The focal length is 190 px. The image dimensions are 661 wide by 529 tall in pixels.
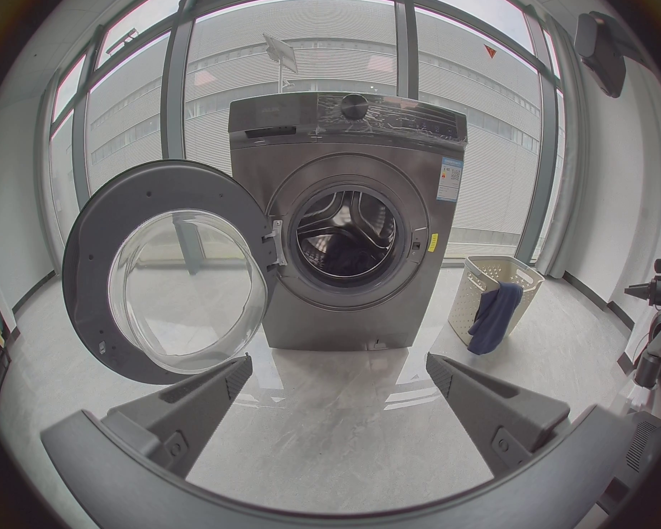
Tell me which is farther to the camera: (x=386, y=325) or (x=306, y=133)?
(x=386, y=325)

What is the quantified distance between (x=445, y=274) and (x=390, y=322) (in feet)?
2.999

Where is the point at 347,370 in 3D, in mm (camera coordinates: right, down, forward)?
(63, 396, 637)

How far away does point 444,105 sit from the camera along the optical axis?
2.748 ft

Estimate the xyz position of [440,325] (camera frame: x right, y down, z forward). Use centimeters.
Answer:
(54.8, 30.6, 81.8)

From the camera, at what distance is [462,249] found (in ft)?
4.496

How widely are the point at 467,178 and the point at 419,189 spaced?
1.130 metres

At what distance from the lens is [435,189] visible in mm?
412

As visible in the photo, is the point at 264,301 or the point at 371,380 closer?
the point at 264,301

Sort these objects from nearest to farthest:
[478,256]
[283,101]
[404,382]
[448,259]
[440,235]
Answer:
[283,101] < [440,235] < [404,382] < [478,256] < [448,259]

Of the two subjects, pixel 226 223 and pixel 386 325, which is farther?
pixel 386 325

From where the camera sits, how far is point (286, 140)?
36.6cm

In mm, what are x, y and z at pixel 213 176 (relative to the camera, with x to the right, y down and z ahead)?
(-209, -156, 280)

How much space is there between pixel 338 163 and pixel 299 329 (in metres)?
0.539

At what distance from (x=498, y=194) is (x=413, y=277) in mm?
1422

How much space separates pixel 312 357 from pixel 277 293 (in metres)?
0.316

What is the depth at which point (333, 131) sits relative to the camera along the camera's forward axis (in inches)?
13.92

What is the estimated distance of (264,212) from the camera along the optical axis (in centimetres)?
45.4

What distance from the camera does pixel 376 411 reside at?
0.491 metres

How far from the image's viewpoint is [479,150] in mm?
991

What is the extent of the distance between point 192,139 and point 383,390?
1748 mm

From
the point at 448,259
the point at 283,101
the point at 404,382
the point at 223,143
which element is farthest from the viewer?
the point at 448,259

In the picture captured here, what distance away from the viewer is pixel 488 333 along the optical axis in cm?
54.3
